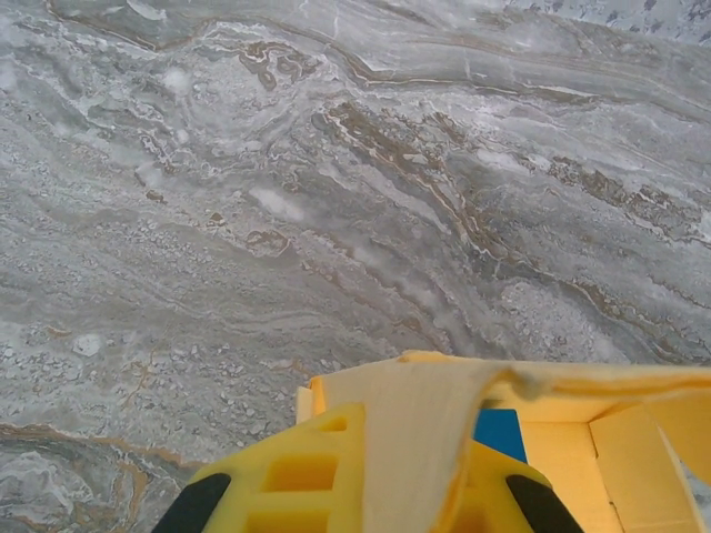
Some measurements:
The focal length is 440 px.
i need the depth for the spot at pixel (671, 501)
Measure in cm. 16.8 centimetres
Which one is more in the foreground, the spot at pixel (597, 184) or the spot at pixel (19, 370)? The spot at pixel (19, 370)
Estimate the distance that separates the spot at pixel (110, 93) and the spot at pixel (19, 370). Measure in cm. 16.5 centimetres
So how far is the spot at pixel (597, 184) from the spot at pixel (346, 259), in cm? 19.8 centimetres
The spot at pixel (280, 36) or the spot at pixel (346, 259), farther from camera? The spot at pixel (280, 36)
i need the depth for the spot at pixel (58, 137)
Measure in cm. 23.5 centimetres
